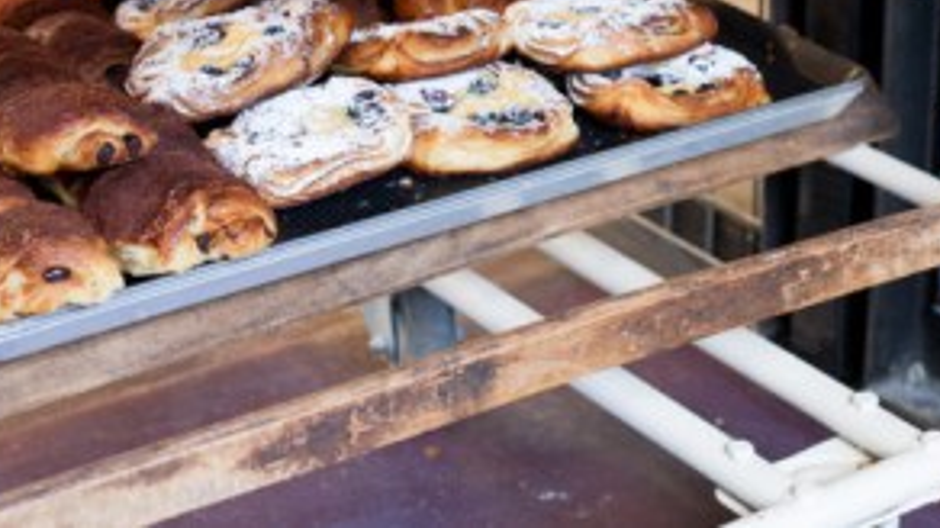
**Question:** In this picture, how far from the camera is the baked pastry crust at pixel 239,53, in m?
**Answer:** Somewhere near 2.08 meters.

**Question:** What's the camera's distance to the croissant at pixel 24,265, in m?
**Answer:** 1.88 meters or so.

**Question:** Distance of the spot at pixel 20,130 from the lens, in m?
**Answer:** 1.97 meters from the camera.

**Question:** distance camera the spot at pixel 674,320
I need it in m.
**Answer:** Its depth is about 2.04 meters.

